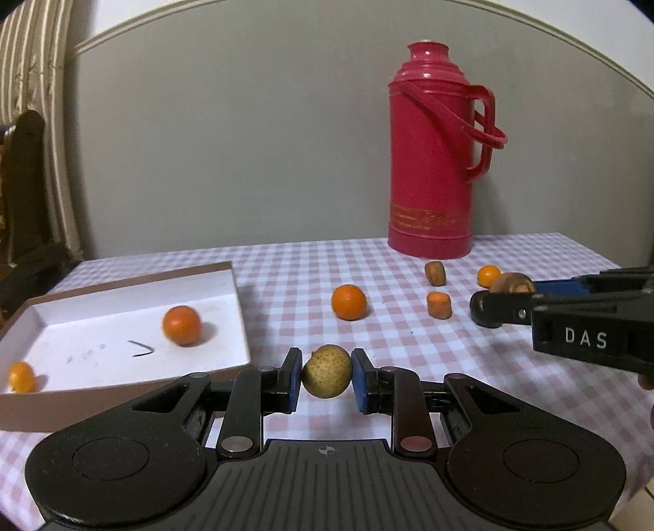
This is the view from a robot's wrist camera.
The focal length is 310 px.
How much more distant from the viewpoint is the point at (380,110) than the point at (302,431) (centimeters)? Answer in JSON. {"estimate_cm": 32.1}
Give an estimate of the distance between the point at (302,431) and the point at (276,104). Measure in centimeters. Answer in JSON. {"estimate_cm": 54.6}
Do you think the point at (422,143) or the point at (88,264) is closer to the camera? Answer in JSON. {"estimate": "point at (422,143)"}
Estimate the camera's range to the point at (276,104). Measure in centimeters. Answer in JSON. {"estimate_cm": 50.7}
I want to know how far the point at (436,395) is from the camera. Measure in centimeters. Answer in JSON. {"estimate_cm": 9.1}
